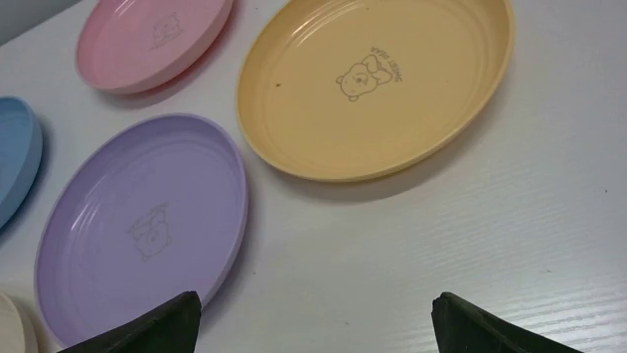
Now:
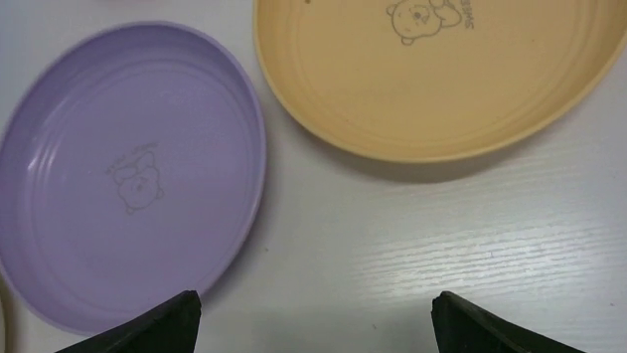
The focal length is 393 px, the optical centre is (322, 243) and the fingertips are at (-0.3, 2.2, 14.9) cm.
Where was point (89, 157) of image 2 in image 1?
[117, 220]
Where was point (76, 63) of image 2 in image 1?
[110, 151]
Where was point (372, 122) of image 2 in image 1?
[331, 159]
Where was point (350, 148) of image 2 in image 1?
[314, 177]
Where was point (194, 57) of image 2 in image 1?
[195, 135]
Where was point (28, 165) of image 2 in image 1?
[71, 227]
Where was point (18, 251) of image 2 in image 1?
[54, 295]
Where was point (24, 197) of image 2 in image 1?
[65, 253]
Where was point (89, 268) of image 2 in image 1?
[109, 307]
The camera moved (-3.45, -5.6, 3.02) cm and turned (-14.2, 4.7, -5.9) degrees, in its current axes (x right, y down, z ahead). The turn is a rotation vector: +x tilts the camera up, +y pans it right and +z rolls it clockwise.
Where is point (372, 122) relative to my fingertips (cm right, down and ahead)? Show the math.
Same point in image 1: (331, 159)
Lens distortion: small
With the camera's turn undone = (331, 159) rotated by (14.2, -4.7, 5.9) degrees = (313, 49)
Shift in y = 49 − 122 = -73 px
Pixels from centre = 49 − 243 = -194 px
Depth = (focal length × move down − pixels from centre × move ahead) / shift = (393 × (-5.6) − (-194) × 3.02) / (-73) = (-2200.8 − (-585.88)) / (-73) = -1614.92 / (-73) = 22.1 cm
Right of the camera = (x − centre x) × depth / focal length = (372 − 322) × 22.1 / 393 = 2.8 cm
Down from the camera = (y − centre y) × depth / focal length = (122 − 243) × 22.1 / 393 = -6.8 cm
Offset = (right, down, depth) − fingertips = (2.8, -6.8, 22.1) − (-0.3, 2.2, 14.9) = (3.1, -9.0, 7.2) cm
Between the fingers? no
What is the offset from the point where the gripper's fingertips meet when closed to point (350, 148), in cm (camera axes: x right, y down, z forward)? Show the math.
Same point in image 1: (314, 177)
Lens distortion: small
With the camera's turn undone = (314, 177) rotated by (14.2, -4.7, 5.9) degrees = (292, 67)
Shift in y = 67 − 148 = -81 px
Pixels from centre = 67 − 243 = -176 px
Depth = (focal length × move down − pixels from centre × move ahead) / shift = (393 × (-5.6) − (-176) × 3.02) / (-81) = (-2200.8 − (-531.52)) / (-81) = -1669.28 / (-81) = 20.6 cm
Right of the camera = (x − centre x) × depth / focal length = (350 − 322) × 20.6 / 393 = 1.5 cm
Down from the camera = (y − centre y) × depth / focal length = (148 − 243) × 20.6 / 393 = -5.0 cm
Offset = (right, down, depth) − fingertips = (1.5, -5.0, 20.6) − (-0.3, 2.2, 14.9) = (1.8, -7.2, 5.7) cm
Between the fingers? no
